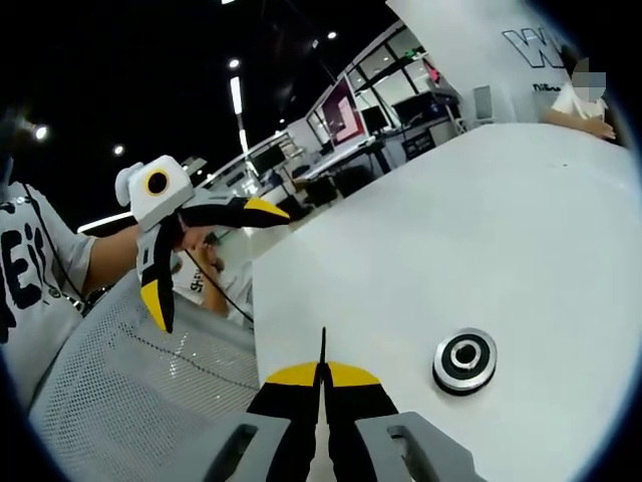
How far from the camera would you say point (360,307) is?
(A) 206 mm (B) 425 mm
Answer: A
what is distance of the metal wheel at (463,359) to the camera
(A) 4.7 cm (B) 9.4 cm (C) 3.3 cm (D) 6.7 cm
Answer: B
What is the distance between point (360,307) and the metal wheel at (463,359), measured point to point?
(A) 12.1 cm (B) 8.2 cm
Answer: A
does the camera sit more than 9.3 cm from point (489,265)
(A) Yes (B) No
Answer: A
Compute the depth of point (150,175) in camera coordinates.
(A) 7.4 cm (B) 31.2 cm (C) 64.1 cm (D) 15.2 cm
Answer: D
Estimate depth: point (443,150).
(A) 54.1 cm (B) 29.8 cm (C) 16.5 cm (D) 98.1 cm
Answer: A
